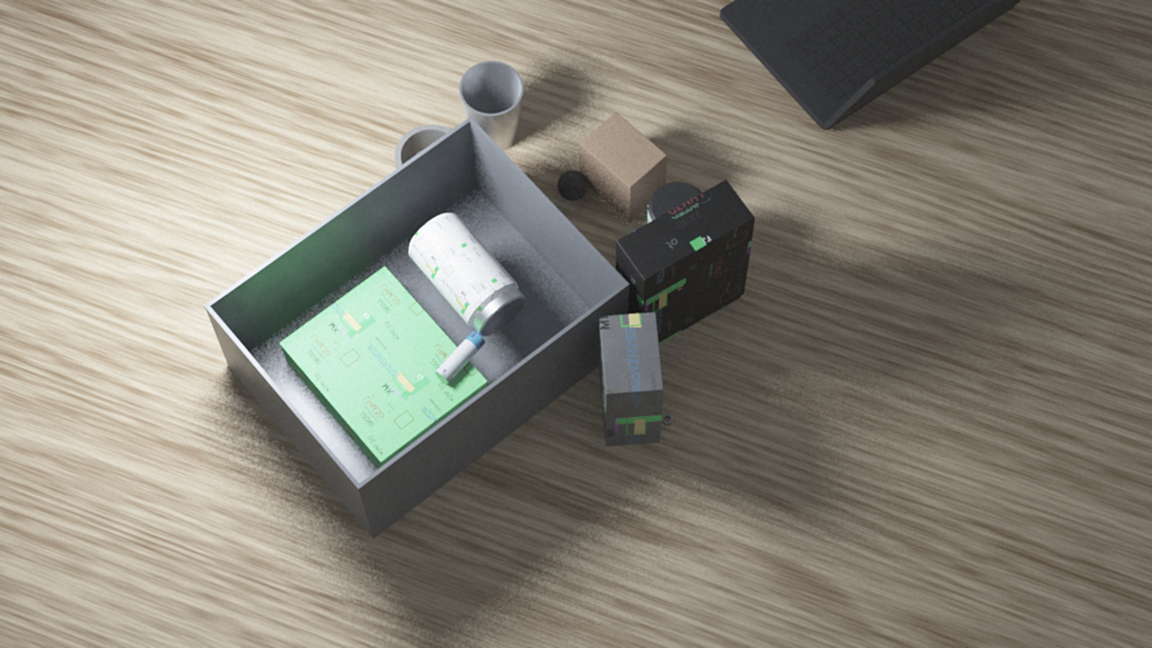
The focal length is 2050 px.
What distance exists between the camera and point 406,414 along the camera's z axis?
2463 millimetres

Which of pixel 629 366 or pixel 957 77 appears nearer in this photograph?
pixel 629 366

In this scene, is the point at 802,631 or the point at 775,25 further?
the point at 775,25

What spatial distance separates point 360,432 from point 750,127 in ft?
2.203

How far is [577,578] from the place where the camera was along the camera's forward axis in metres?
2.437

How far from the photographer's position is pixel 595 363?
99.95 inches

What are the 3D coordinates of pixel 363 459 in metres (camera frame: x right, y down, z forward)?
(-0.260, 0.165, 2.501)

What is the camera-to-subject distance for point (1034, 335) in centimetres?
256.7

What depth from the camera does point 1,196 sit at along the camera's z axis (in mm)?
2667

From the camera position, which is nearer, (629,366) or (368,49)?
(629,366)

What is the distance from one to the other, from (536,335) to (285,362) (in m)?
0.314

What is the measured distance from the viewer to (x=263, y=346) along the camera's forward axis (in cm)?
256.8

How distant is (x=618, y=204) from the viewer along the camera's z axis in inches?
103.45

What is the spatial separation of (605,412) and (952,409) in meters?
0.438

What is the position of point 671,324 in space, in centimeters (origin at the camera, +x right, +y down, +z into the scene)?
(11.7, 0.1, 253.2)

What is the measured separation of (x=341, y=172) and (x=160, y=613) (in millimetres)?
626

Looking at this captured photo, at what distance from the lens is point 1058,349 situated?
2.558 metres

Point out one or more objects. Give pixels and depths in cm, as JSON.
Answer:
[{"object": "box", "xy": [379, 367], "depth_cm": 249.0}, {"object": "laptop", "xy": [852, 44], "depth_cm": 273.9}]
